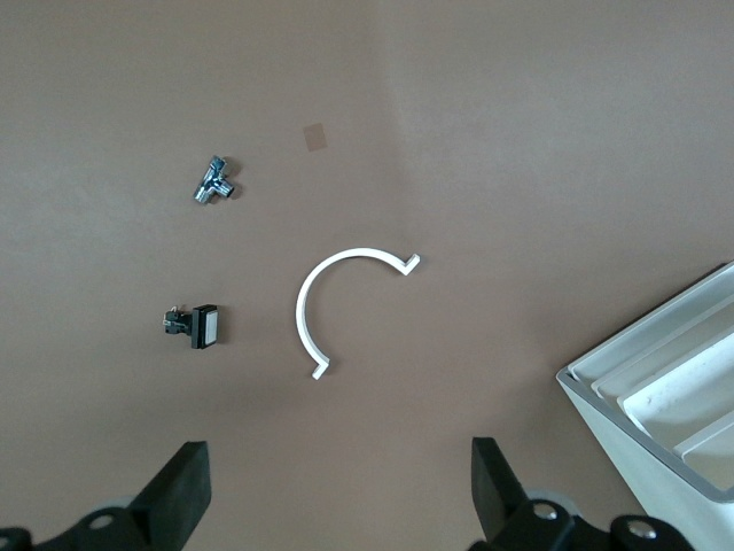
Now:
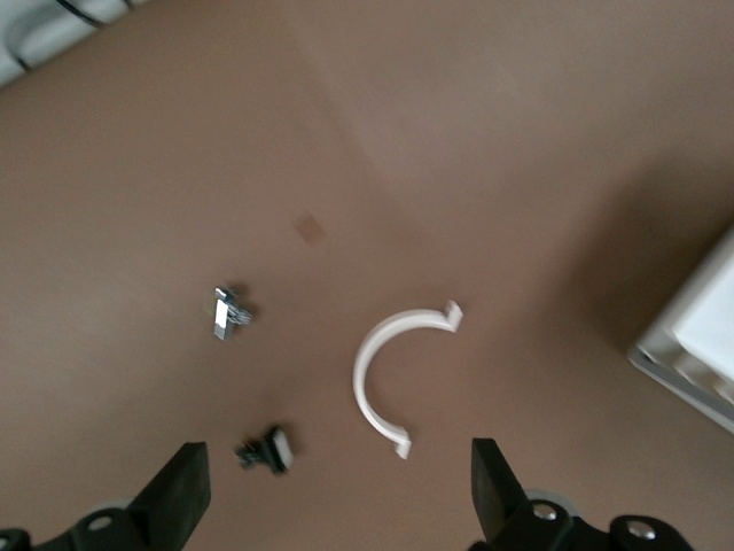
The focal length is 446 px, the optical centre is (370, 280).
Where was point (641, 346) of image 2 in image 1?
[571, 365]
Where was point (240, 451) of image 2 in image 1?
[170, 316]
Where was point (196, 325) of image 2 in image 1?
[181, 182]
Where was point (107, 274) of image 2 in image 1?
[122, 104]
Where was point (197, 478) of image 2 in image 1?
on the gripper
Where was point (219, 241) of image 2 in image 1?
[232, 115]
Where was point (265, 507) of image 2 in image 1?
[172, 380]
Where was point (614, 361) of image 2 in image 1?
[541, 367]
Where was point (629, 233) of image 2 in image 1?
[593, 254]
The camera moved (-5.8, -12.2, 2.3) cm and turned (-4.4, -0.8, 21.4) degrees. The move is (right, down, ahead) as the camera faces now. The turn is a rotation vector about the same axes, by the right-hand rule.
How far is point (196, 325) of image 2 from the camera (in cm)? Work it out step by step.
Match in image 1: (181, 182)
Lens distortion: small
Corrected for the turn = (181, 182) rotated by (4.4, 0.8, -21.4) degrees = (157, 223)
Shift in y = 223 - 325 = -102 px
Pixels from centre = 223 - 280 = -57 px
Depth = (focal length * move down - pixels from centre * move ahead) / shift = (446 * (-12.2) - (-57) * 2.3) / (-102) = (-5441.2 - (-131.1)) / (-102) = -5310.1 / (-102) = 52.1 cm
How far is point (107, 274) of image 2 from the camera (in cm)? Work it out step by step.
Match in image 1: (122, 104)
Lens distortion: small
Corrected for the turn = (122, 104) rotated by (4.4, 0.8, -21.4) degrees = (70, 171)
Shift in y = 171 - 274 = -103 px
Pixels from centre = 171 - 280 = -109 px
Depth = (focal length * move down - pixels from centre * move ahead) / shift = (446 * (-12.2) - (-109) * 2.3) / (-103) = (-5441.2 - (-250.7)) / (-103) = -5190.5 / (-103) = 50.4 cm
